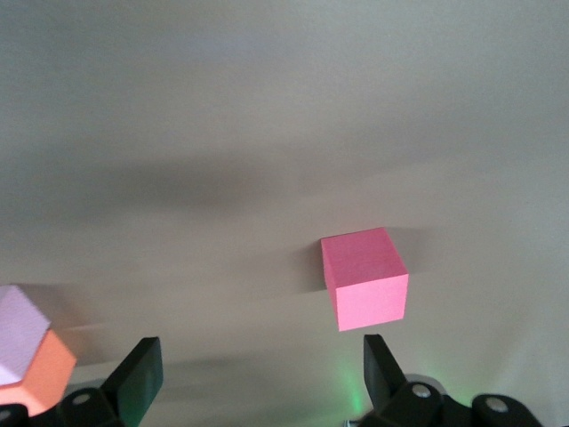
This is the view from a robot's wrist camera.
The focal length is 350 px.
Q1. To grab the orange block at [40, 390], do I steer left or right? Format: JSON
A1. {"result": "left"}

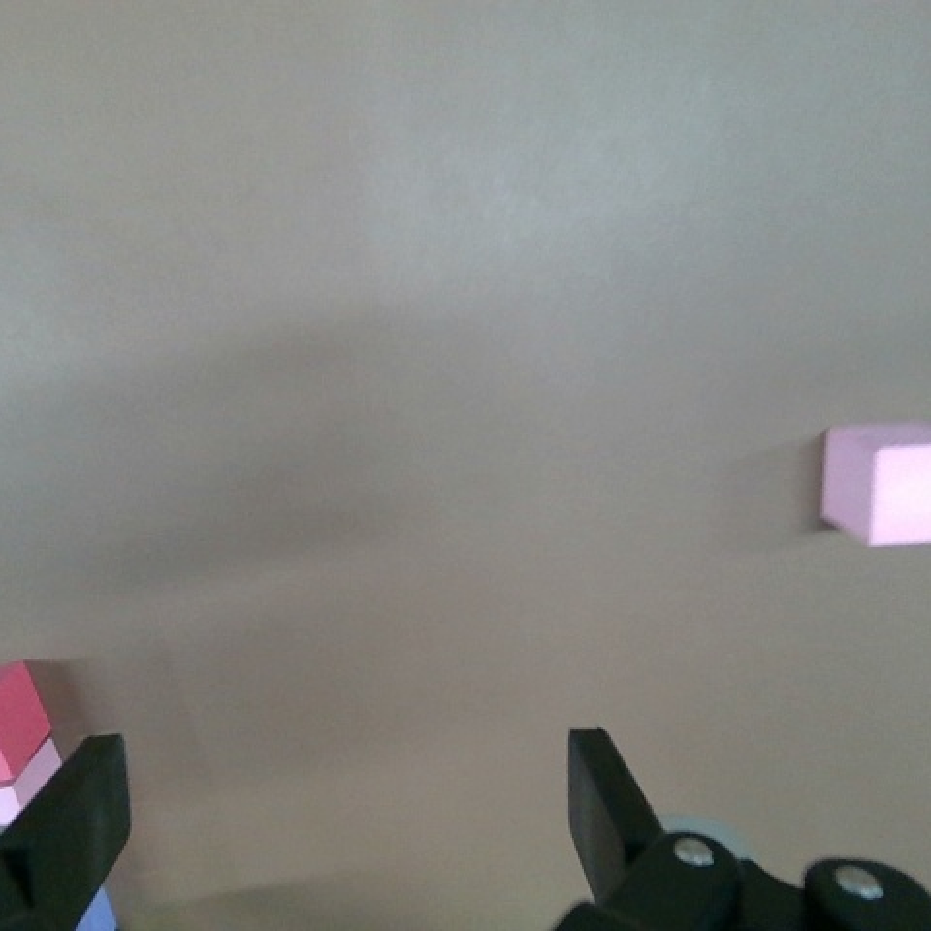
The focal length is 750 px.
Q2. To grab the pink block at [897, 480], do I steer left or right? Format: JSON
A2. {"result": "right"}

